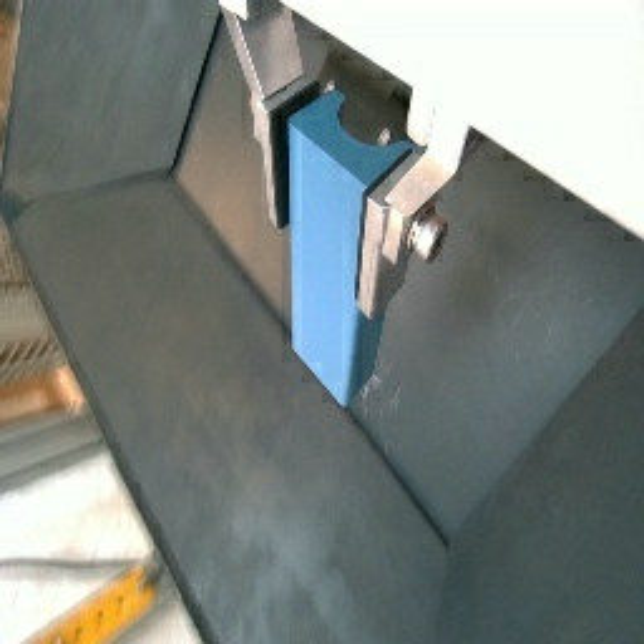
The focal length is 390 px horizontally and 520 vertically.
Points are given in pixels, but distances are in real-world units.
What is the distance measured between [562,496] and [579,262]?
13.4 cm

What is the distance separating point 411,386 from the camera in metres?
0.39

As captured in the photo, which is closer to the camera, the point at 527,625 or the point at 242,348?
the point at 527,625

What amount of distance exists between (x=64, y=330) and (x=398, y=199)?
1.618 ft

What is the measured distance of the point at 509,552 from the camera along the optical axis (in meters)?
0.31

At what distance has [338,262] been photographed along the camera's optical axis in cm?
14.1

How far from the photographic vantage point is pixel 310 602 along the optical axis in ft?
1.17

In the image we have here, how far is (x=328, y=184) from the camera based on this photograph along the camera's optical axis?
0.13 m

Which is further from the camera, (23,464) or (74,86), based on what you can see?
(74,86)

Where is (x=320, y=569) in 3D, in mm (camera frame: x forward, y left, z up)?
(365, -6, -174)

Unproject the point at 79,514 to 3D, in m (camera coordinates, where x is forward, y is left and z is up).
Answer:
(0.455, 0.275, -0.169)

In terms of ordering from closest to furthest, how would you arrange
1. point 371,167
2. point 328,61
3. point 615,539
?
point 371,167 < point 615,539 < point 328,61

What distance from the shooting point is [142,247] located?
51.4cm

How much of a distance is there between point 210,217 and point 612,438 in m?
0.46

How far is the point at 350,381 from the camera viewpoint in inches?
7.05

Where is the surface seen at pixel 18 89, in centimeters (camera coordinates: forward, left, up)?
(49.3, 37.5, 22.2)

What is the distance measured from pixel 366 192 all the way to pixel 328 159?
0.050 feet

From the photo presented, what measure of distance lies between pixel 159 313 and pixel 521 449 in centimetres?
40.3

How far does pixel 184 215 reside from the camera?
0.53m

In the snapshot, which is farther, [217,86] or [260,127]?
[217,86]

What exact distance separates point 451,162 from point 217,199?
1.499ft

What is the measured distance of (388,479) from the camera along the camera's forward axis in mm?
391

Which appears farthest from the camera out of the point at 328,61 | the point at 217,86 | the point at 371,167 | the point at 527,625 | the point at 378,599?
the point at 217,86
